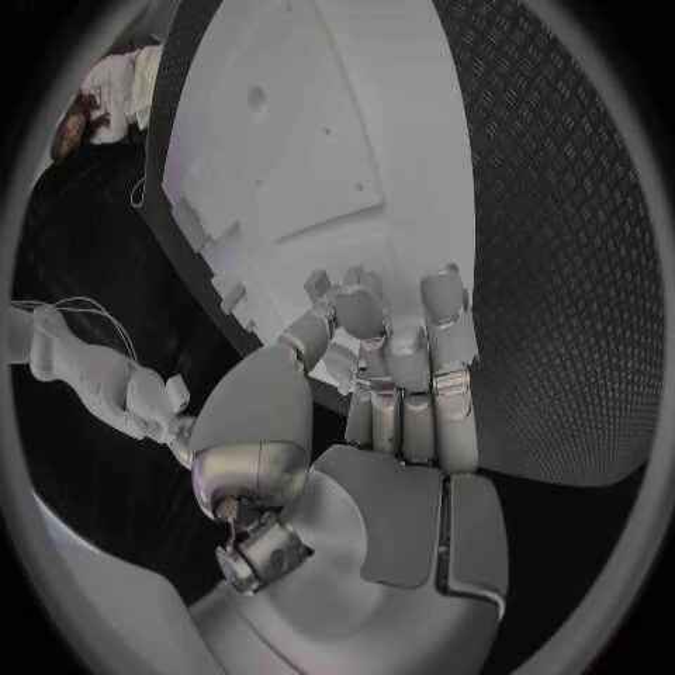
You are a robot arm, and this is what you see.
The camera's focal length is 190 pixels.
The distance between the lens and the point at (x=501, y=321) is 4.3 inches.
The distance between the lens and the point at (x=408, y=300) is 5.4 inches.
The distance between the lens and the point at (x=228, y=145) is 4.2 inches.
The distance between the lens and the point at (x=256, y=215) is 6.0 inches.
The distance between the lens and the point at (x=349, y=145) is 3.2 inches.
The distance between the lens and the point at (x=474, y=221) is 3.2 inches.
